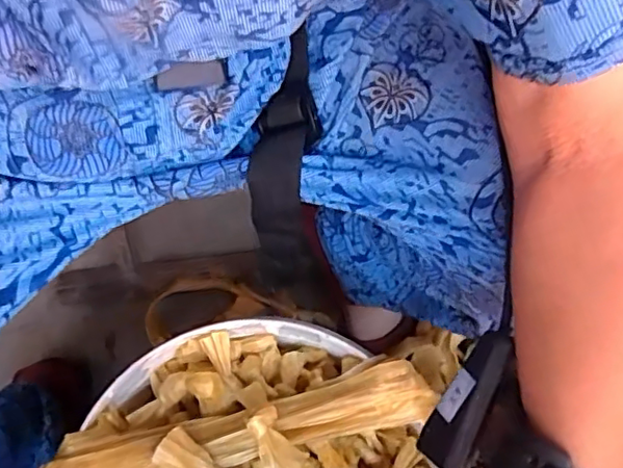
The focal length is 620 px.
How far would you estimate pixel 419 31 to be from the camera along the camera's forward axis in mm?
347

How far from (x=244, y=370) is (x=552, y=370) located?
262 mm

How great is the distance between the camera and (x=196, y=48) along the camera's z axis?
29.2 centimetres

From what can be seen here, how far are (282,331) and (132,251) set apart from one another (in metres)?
0.29

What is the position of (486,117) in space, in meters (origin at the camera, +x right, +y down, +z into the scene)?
(0.090, -0.060, 0.322)

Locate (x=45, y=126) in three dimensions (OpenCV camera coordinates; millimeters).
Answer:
(-132, -53, 313)

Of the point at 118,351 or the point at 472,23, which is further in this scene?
the point at 118,351

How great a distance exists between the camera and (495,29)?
23.2cm

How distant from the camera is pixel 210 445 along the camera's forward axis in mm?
397

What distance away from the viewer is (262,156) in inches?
14.08

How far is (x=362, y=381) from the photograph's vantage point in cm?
41.7

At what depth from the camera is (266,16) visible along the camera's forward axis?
0.878ft

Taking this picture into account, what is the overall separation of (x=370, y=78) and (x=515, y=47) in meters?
0.13

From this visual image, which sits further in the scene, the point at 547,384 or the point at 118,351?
the point at 118,351

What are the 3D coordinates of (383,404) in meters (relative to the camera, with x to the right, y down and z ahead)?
(0.048, 0.114, 0.410)

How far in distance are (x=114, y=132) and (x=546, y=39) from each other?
0.21 m

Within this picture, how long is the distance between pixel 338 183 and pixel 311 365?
0.18 meters

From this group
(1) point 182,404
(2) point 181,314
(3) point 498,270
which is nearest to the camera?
(3) point 498,270

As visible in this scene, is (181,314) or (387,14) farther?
(181,314)

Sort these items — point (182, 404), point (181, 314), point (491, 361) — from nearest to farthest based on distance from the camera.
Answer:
point (491, 361) < point (182, 404) < point (181, 314)

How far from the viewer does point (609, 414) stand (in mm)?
232

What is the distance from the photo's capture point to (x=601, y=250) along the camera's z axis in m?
0.24

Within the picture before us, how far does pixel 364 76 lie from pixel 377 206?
0.07 metres
